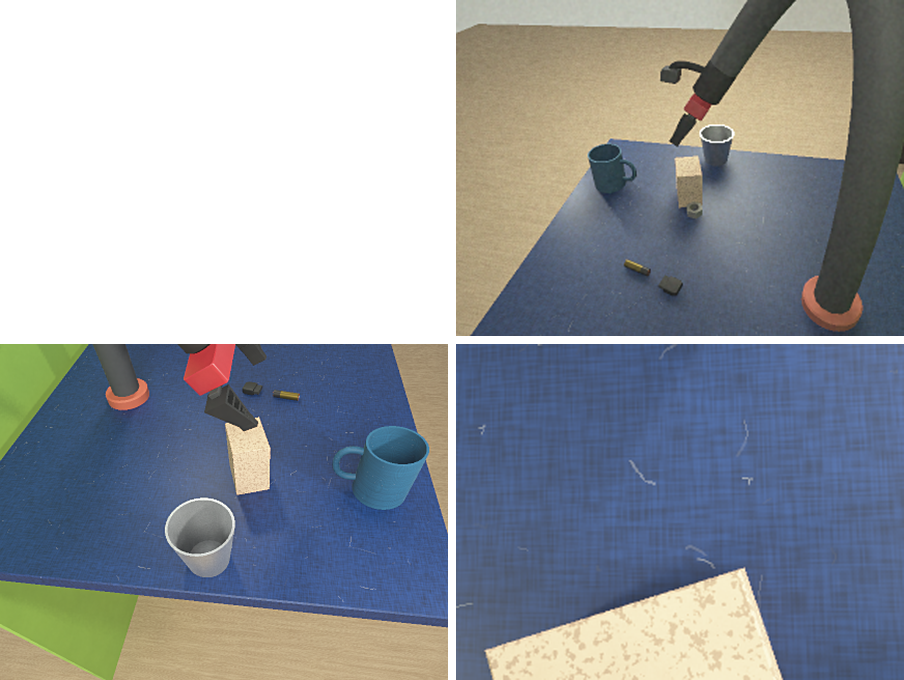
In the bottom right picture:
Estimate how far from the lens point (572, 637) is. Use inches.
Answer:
7.0
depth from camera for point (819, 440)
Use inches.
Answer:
10.4
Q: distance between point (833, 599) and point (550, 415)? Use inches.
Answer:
5.0
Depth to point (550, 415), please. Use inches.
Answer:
10.8
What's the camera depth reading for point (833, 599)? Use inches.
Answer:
10.2
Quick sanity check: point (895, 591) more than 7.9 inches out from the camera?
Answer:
yes
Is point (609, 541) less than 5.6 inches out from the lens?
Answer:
no
